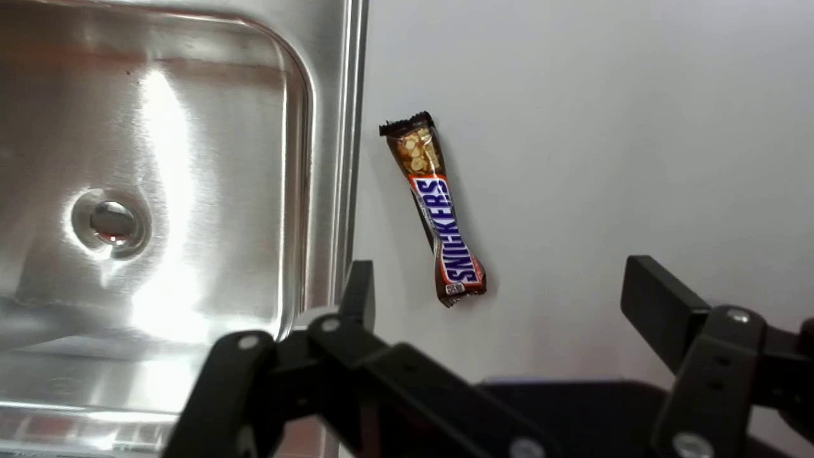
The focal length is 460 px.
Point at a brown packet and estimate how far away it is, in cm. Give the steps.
Location: (411, 134)
Edges: (404, 120), (466, 296)
Apparent size = √((466 - 404)² + (296 - 120)²) = 187 px
Physical size ≈ 12.2 cm
Depth = focal length · physical size / apparent size = 460 · 12.2 / 187 = 30.0 cm
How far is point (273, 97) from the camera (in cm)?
39.8
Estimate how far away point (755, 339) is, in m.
0.100
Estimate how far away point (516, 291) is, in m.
0.340
